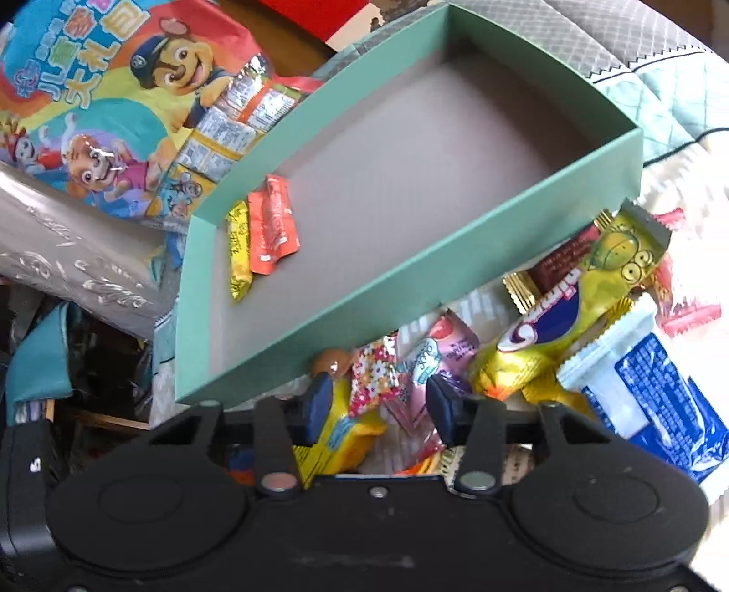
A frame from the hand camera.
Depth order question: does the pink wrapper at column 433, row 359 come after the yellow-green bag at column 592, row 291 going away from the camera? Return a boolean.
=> true
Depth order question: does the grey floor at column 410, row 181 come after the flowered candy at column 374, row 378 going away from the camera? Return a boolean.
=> true
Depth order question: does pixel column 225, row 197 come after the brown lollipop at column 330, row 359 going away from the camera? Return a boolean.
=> true
